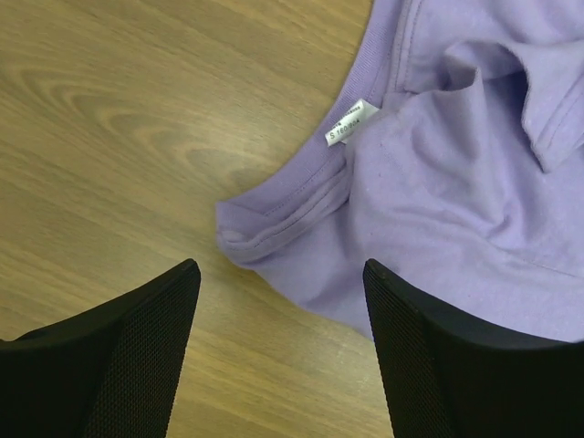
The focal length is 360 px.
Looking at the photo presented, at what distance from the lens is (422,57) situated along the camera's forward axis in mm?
188

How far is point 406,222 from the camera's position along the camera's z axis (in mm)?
192

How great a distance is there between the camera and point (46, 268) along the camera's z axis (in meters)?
0.200

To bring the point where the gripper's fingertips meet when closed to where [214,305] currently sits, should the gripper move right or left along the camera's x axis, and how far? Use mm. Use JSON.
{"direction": "left", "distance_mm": 40}

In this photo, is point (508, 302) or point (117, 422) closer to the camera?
point (117, 422)

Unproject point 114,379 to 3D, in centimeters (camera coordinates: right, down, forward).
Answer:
(-4.1, 3.6, 8.1)

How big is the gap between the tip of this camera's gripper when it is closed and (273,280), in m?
0.053

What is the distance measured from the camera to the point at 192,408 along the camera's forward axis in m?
0.214

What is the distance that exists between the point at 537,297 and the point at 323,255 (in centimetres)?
12.9

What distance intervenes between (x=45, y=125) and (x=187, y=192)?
0.274 feet

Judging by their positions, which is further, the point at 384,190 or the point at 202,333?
the point at 202,333

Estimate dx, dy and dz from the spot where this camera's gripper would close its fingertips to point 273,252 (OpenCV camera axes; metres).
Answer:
(-0.005, -0.003, 0.050)

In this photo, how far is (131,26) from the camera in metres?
0.186

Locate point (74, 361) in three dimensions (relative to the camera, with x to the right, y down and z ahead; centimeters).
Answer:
(-4.2, 2.6, 6.7)

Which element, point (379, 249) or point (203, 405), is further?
point (203, 405)

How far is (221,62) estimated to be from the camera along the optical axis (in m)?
0.190

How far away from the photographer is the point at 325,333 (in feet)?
0.692

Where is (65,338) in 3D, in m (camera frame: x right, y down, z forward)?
(-0.046, 0.023, 0.071)

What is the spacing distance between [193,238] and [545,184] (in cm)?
20.1

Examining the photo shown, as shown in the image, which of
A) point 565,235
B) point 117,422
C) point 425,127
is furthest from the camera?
point 565,235

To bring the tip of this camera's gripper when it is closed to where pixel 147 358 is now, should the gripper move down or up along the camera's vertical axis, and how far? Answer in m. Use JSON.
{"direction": "down", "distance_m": 0.019}

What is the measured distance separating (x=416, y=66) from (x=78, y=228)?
205mm

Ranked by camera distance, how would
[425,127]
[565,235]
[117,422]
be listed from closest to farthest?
[117,422], [425,127], [565,235]

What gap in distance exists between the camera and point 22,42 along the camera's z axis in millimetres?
185

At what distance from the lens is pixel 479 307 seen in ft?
0.664

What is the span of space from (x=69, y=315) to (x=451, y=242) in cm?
22.1

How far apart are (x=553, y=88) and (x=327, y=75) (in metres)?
0.118
